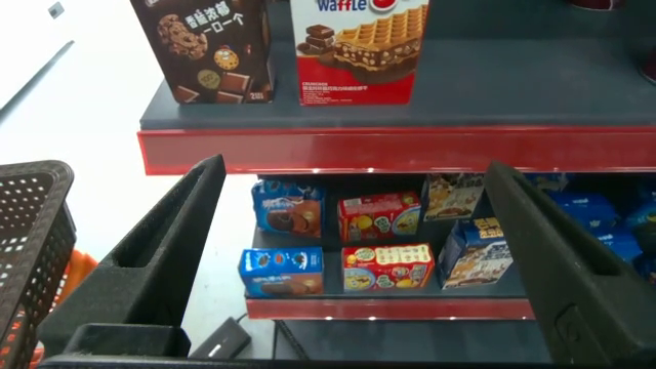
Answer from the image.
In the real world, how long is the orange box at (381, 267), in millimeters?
144mm.
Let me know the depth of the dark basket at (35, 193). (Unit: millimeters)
343mm.
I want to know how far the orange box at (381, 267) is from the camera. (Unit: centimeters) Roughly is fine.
53cm.
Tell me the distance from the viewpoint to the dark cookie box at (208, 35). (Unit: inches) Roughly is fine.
9in.
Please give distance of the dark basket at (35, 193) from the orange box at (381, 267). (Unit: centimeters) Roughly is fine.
45cm.
